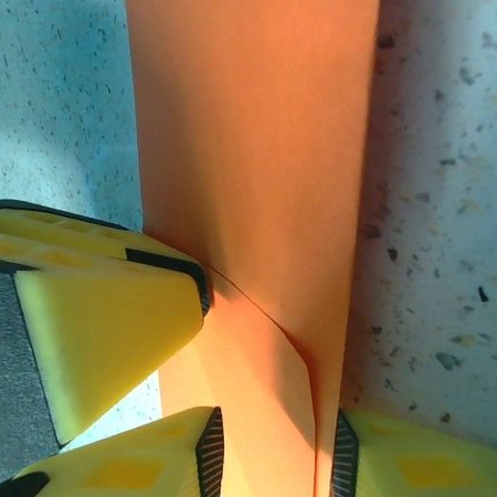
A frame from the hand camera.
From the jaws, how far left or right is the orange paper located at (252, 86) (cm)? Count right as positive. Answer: -0.5
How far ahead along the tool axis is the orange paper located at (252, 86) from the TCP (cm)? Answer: 3.1
